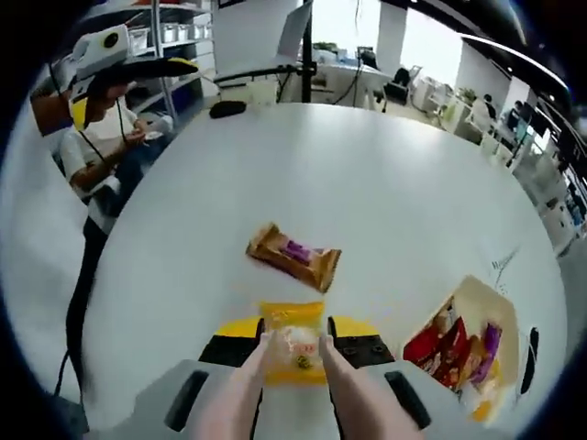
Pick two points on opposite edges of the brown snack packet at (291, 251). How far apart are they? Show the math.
Real size ≈ 8.1 cm
Edge pixels: (256, 234), (334, 273)
Size in the image = √((334 − 256)² + (273 − 234)²) = 87 px
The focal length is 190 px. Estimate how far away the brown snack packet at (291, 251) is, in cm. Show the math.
Depth = focal length × real size / size in the image = 190 × 8.1 / 87 = 17.7 cm
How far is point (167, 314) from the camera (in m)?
0.146
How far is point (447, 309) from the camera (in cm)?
12.8
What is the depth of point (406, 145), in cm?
34.5
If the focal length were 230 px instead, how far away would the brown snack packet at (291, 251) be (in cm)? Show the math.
Depth = focal length × real size / size in the image = 230 × 8.1 / 87 = 21.4 cm
